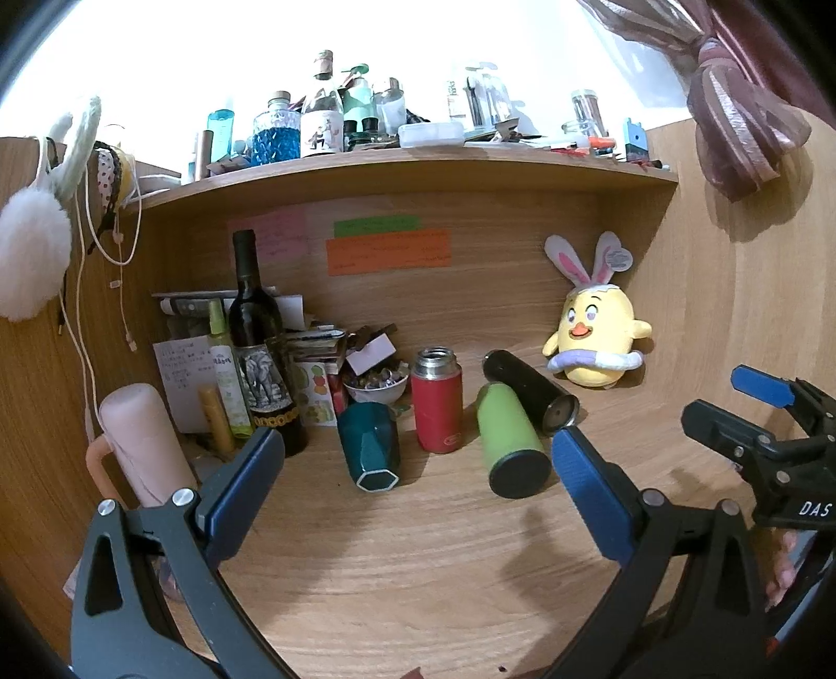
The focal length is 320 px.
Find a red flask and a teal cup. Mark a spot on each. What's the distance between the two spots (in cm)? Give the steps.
Red flask: pixel (437, 373), depth ≈ 36.3 cm
Teal cup: pixel (367, 430), depth ≈ 34.2 cm
Offset across the image ≈ 9.9 cm
Depth offset = 36.3 − 34.2 = 2.1 cm
Straight-line distance = √(offset across the image² + depth offset²) = √(9.9² + 2.1²) = 10.1 cm
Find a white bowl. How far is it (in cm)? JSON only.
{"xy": [384, 392], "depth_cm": 47.8}
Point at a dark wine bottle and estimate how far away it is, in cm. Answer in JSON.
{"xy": [256, 331], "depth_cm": 34.4}
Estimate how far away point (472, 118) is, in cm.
43.2
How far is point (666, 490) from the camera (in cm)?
24.9
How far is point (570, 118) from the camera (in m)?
0.499
